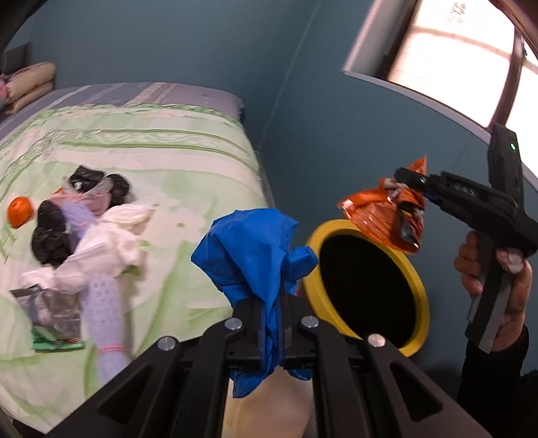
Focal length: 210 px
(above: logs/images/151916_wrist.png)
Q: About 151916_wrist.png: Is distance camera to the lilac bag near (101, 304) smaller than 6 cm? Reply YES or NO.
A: NO
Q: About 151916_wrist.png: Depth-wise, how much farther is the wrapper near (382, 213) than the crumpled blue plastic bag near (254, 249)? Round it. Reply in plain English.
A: Along the depth axis, the wrapper near (382, 213) lies beyond the crumpled blue plastic bag near (254, 249) by 8 cm.
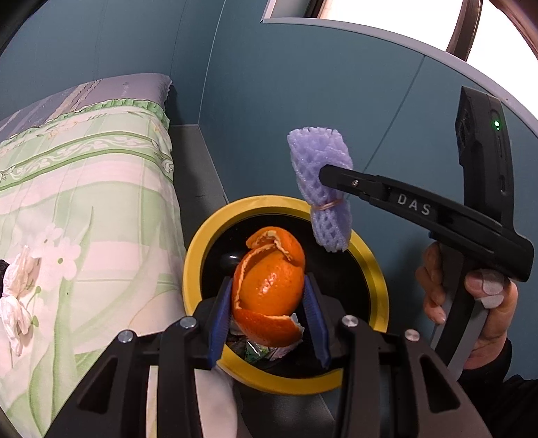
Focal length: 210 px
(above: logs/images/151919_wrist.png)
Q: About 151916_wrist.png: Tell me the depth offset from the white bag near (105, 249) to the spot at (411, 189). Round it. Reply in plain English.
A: Subtracting the depth of the white bag near (105, 249) from that of the spot at (411, 189) gives 3 cm.
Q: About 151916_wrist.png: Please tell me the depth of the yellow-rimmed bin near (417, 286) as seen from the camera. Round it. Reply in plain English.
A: Looking through the camera, the yellow-rimmed bin near (417, 286) is about 33 cm away.
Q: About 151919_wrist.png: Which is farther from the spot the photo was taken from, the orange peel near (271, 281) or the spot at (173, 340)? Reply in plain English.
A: Checking the orange peel near (271, 281) against the spot at (173, 340), the farther from the camera turns out to be the orange peel near (271, 281).
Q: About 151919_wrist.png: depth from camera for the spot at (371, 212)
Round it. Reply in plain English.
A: The camera sees the spot at (371, 212) at a depth of 36 cm.
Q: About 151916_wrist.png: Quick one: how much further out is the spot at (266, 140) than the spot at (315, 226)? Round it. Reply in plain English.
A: From the viewpoint, the spot at (266, 140) is farther than the spot at (315, 226) by approximately 79 cm.
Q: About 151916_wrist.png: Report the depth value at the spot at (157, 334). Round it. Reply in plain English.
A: The spot at (157, 334) is at a depth of 17 cm.
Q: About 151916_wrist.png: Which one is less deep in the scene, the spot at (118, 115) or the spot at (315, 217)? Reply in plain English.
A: Looking at the spot at (118, 115) and the spot at (315, 217), what sits nearer the lens is the spot at (118, 115).
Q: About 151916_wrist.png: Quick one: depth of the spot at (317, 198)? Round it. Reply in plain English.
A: The spot at (317, 198) appears at a camera distance of 87 cm.
